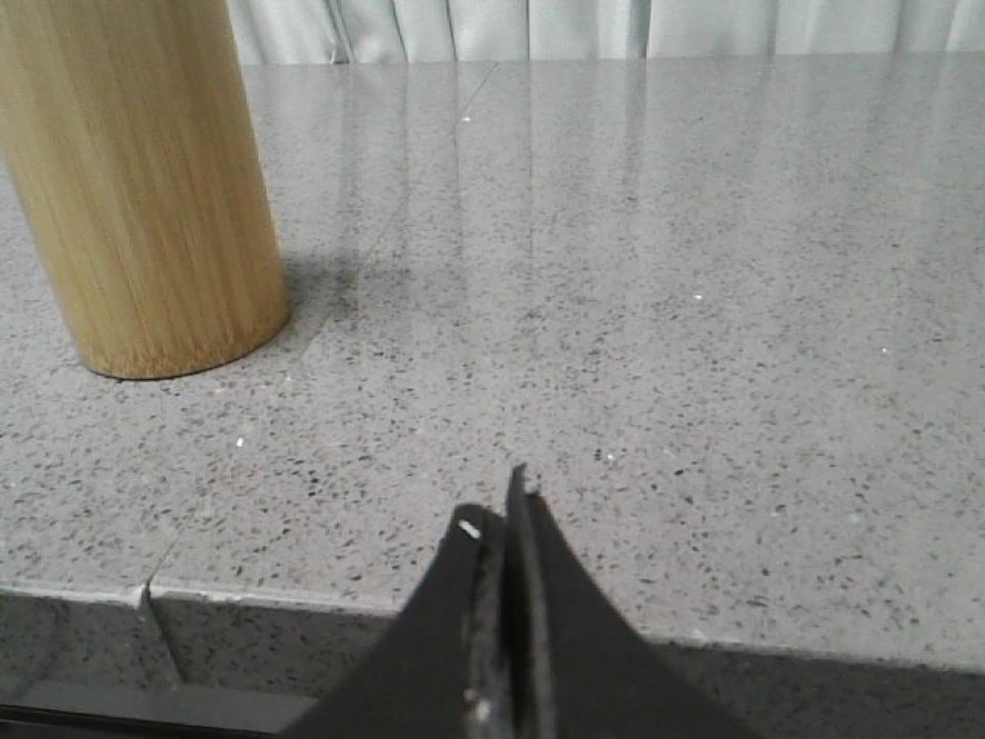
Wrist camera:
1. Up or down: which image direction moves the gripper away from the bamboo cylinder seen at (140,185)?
down
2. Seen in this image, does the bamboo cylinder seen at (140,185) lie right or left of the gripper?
left
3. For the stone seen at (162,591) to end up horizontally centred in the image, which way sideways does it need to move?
right
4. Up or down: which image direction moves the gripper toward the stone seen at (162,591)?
down
